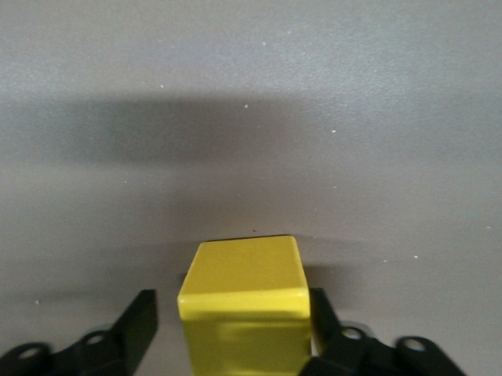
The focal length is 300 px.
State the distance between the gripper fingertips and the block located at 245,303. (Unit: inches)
2.1in
